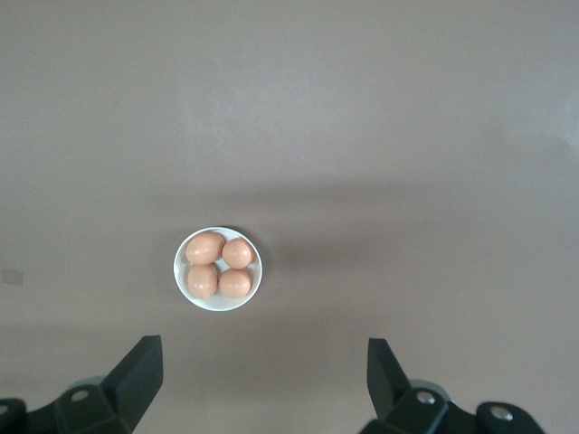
Q1. Do we move right or left to line up with the bowl at <179, 276>?
A1. Left

Q2. Still short of the bowl at <179, 276> after the jaws advance 70cm straight ahead?
A2. No

